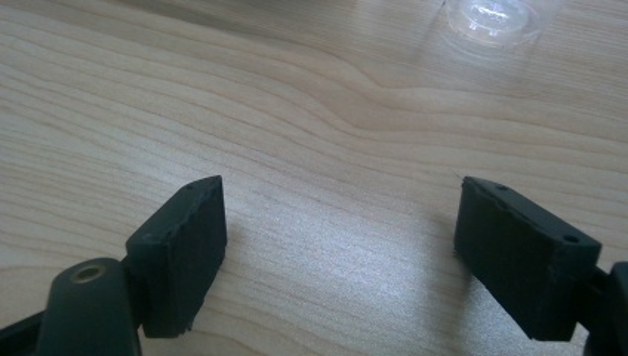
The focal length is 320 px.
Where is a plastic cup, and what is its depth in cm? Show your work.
Position in the image: (502, 24)
Opposite edges: (449, 23), (547, 23)
Span in the image = 547 - 449 = 98 px
Actual span ≈ 4.8 cm
Depth = focal length × actual span / span in the image = 320 × 4.8 / 98 = 15.7 cm
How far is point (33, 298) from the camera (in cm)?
9.7
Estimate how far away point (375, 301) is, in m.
0.10
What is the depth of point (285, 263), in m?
0.10
